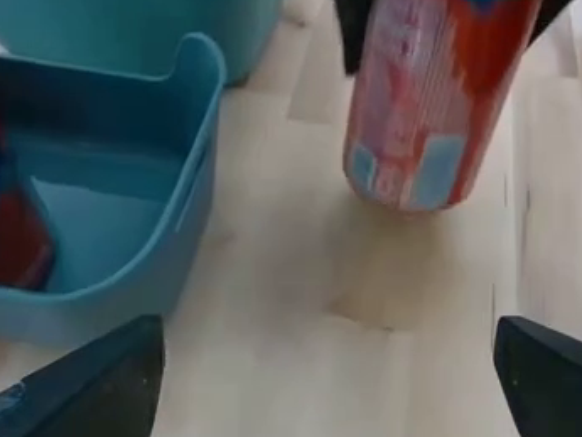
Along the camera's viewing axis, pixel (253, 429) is 8.7 in out.
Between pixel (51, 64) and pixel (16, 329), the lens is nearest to pixel (16, 329).
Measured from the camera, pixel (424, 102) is 8.5 in away.
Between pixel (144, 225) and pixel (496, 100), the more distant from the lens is pixel (144, 225).
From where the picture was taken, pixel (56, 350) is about 9.2 in away.
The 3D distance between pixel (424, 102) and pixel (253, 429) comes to 5.8 in.
